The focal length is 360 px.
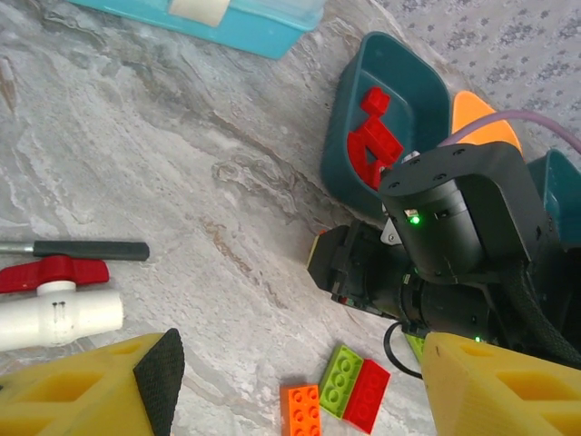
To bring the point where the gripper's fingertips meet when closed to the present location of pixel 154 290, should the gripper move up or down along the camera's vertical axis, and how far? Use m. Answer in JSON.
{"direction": "down", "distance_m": 0.027}

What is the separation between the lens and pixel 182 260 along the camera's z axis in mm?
325

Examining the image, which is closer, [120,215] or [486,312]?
[486,312]

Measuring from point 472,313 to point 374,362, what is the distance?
203mm

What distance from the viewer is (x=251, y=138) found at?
0.40 meters

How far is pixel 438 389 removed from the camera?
0.08m

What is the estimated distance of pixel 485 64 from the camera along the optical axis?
2.207 ft

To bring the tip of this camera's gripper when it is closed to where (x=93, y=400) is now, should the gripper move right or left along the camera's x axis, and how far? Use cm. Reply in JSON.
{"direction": "left", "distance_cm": 3.5}

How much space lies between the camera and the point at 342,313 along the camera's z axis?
0.40 metres

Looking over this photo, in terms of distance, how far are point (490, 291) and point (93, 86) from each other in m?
0.36

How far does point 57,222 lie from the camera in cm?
28.3

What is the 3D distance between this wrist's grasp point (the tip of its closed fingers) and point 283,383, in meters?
0.28

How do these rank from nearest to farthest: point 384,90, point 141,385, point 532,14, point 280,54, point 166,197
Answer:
point 141,385
point 166,197
point 280,54
point 384,90
point 532,14

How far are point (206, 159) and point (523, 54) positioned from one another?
622mm

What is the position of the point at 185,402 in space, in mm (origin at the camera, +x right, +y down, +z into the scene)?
(-91, 154, 295)

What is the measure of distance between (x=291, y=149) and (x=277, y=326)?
0.20 m

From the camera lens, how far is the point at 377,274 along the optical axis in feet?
0.90

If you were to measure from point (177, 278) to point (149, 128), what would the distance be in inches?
5.77

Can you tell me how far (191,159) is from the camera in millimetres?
355

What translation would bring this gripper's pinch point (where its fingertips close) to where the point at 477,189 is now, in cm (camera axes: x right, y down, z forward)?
(8.4, -4.9, 7.3)

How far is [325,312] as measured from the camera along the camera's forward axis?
38.5 centimetres

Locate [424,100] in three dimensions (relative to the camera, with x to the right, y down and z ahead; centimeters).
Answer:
(19.3, -17.6, 52.8)

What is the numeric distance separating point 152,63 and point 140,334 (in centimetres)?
26.5

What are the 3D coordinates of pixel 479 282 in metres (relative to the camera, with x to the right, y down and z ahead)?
(0.098, 0.034, 0.187)

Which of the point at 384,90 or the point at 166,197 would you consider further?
the point at 384,90

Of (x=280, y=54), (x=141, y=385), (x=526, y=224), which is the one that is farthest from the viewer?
(x=280, y=54)

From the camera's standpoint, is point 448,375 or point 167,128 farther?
point 167,128
